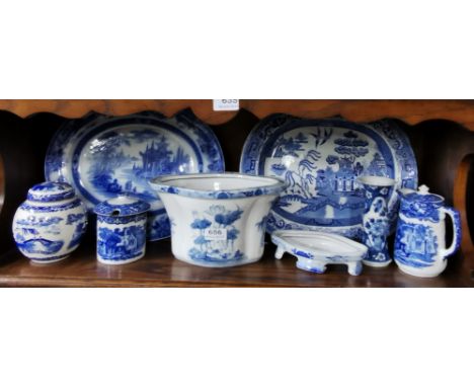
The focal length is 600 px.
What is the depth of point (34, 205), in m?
1.11
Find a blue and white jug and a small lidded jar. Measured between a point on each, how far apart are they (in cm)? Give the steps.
Blue and white jug: pixel (424, 233), depth ≈ 108.7 cm
Small lidded jar: pixel (50, 223), depth ≈ 110.6 cm
Offset in the image plane ≈ 68.2 cm
Depth offset = 110.6 − 108.7 = 1.9 cm
Straight-line distance = √(offset in the image plane² + depth offset²) = √(68.2² + 1.9²) = 68.2 cm
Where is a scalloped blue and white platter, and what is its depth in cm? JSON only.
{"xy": [132, 156], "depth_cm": 127.6}
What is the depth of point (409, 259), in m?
1.10
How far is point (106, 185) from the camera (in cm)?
127.2
